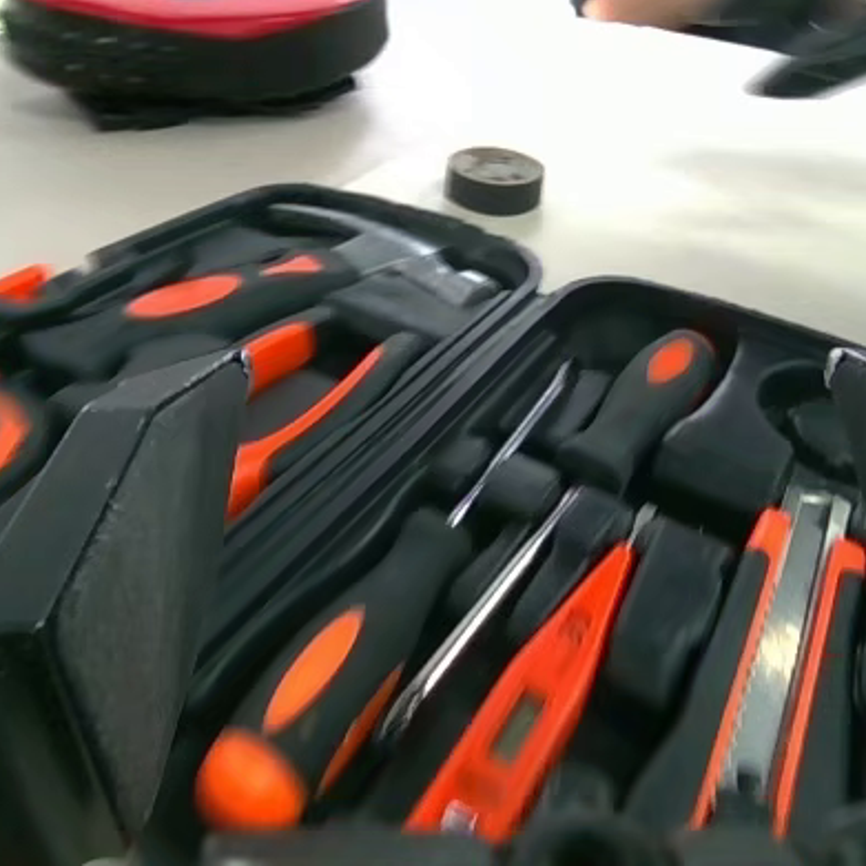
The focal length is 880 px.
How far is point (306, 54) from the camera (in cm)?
52.1
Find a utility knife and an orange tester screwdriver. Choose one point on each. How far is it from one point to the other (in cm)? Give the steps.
Utility knife: pixel (787, 656), depth: about 19.3 cm
Orange tester screwdriver: pixel (532, 718), depth: about 17.5 cm
Difference in the image plane: about 5.8 cm
Depth difference = 19.3 - 17.5 = 1.8 cm
Total distance = sqrt(difference in the image plane^2 + depth difference^2) = sqrt(5.8^2 + 1.8^2) = 6.1 cm
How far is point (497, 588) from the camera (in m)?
0.20
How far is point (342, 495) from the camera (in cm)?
21.5
